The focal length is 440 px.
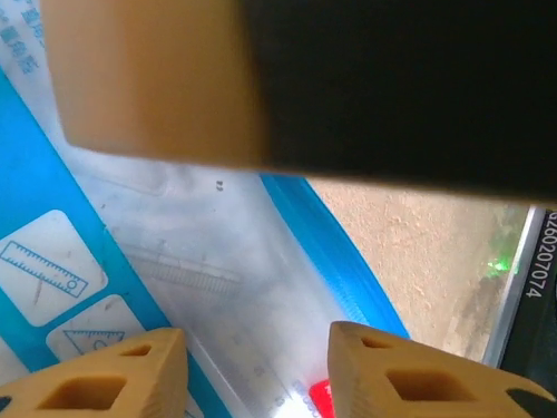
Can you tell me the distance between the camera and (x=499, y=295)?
0.554 feet

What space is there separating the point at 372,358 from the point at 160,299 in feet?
0.153

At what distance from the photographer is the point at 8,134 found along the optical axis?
0.079 m

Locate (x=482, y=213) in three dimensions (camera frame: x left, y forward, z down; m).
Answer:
(-0.075, 0.165, 0.001)

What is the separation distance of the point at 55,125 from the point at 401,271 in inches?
4.20

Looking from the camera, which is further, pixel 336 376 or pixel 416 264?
pixel 416 264

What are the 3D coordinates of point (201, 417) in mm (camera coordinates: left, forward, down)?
(18, 100, 47)

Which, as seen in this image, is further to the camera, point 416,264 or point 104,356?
point 416,264

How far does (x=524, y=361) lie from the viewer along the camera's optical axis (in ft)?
0.548

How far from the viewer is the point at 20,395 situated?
6.4cm

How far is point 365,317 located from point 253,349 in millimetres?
34

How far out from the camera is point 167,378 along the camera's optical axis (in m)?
0.075

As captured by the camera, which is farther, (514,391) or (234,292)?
(234,292)

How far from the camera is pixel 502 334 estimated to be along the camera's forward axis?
169mm

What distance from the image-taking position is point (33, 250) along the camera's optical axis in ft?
0.269

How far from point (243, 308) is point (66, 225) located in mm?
46

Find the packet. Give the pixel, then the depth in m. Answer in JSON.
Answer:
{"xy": [32, 165], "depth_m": 0.082}

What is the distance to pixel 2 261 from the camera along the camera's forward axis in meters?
0.079
